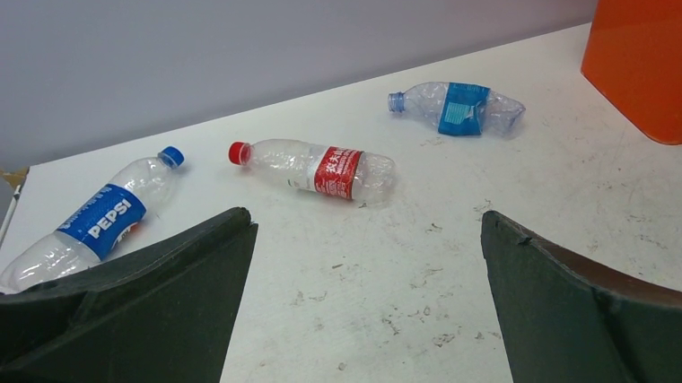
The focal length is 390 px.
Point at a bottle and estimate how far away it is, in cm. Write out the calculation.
Position in the image: (77, 246)
Endpoints: (81, 207), (114, 246)
Apparent size = sqrt((114 - 81)^2 + (246 - 207)^2) = 51 px
Physical size: about 5.8 cm
Depth = focal length * physical size / apparent size = 390 * 5.8 / 51 = 44.4 cm
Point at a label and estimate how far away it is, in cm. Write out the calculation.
Position in the image: (112, 212)
Endpoints: (86, 203), (121, 237)
Apparent size = sqrt((121 - 86)^2 + (237 - 203)^2) = 49 px
Physical size: about 5.5 cm
Depth = focal length * physical size / apparent size = 390 * 5.5 / 49 = 43.8 cm
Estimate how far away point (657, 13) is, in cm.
49.9
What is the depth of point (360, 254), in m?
0.45
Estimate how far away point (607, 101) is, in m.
0.62
